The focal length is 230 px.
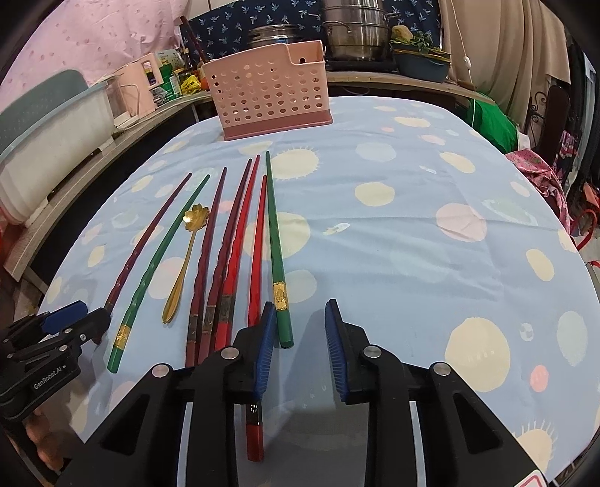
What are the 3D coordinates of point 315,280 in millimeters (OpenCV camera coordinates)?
(9, 18, 146)

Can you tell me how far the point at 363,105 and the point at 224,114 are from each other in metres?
0.27

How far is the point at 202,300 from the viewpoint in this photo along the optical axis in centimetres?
14.4

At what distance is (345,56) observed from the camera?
674 mm

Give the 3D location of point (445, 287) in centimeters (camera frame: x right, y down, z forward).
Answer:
(9.0, 2.2, 12.5)

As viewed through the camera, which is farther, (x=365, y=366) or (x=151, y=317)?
(x=151, y=317)

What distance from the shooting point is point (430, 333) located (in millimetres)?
109

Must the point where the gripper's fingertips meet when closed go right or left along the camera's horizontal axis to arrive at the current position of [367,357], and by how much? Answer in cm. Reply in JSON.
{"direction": "right", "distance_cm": 2.2}

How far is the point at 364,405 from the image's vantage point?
0.09 metres

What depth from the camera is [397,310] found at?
4.83 inches

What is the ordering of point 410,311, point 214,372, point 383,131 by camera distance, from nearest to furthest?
point 214,372 < point 410,311 < point 383,131

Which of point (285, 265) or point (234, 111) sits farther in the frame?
point (234, 111)

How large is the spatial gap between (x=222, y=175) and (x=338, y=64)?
2.693 feet

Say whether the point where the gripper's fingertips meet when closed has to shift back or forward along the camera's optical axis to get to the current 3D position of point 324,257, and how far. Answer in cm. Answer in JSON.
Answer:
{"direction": "forward", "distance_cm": 2.7}

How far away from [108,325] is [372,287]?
0.689ft

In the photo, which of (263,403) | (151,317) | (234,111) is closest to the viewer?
(263,403)

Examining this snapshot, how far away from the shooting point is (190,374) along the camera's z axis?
6.9cm

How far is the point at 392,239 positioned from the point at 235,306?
0.12 metres

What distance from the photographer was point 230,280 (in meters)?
0.15

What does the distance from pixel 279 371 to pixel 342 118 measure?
0.38 metres

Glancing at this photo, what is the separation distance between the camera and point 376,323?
12.0 cm

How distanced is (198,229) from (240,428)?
16.6 centimetres

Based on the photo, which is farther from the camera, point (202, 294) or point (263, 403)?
point (202, 294)

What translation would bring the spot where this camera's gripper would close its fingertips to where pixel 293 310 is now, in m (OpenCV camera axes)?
(-0.006, -0.002, 0.005)

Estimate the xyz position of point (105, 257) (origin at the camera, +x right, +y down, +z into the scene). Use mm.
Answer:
(-227, 6, 199)

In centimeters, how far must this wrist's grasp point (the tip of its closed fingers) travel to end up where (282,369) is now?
3.3

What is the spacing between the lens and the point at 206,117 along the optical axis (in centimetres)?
76.7
